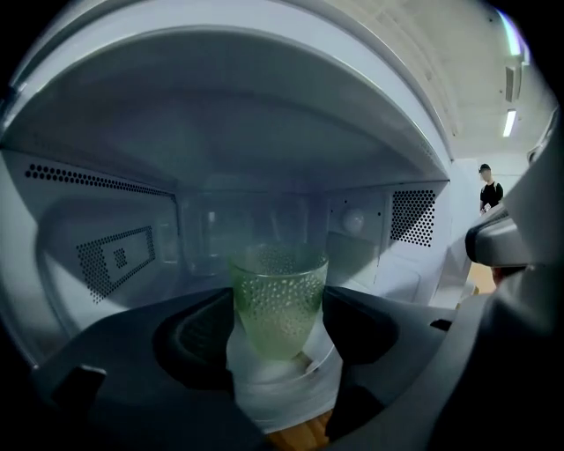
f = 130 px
> What distance is the cup at (279,300) from the camera at?
70mm.
> does the camera sit more than 50mm from the spot at pixel (291,309)
Yes.
> Determine whether the spot at pixel (386,253) is positioned at a distance of less than 74mm from the camera.
No.
> Camera-to-spot at pixel (352,281) range?
200mm.
> Depth difference? the spot at pixel (403,243) vs. the spot at pixel (293,308).
51mm.
